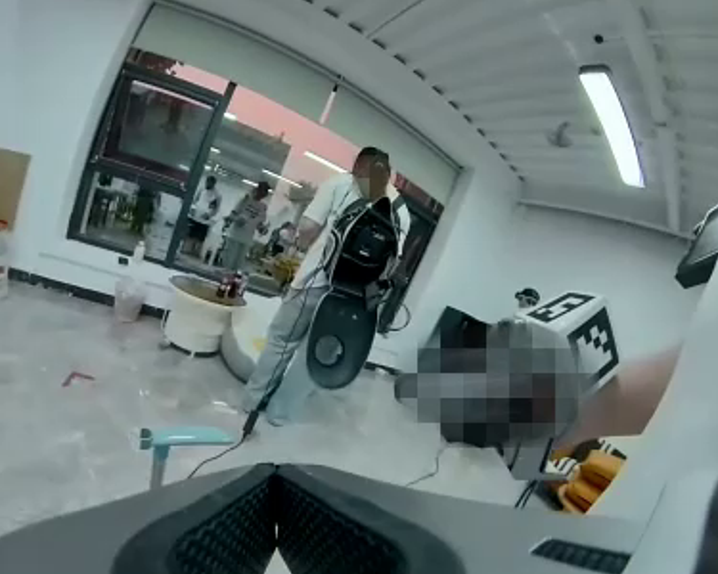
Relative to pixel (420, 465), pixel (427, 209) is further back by 170 centimeters.
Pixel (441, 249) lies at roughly 338 centimeters from the camera.
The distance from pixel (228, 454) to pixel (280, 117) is 267 centimeters.
